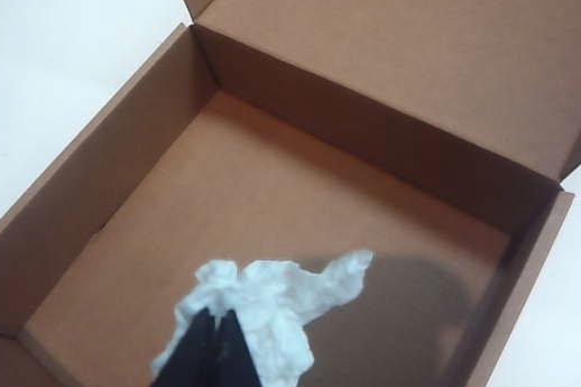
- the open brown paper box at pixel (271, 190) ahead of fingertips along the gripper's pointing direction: 6.4 inches
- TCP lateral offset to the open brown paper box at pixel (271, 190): 0.3 inches to the right
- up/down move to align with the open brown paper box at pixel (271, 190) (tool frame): 3.7 inches down
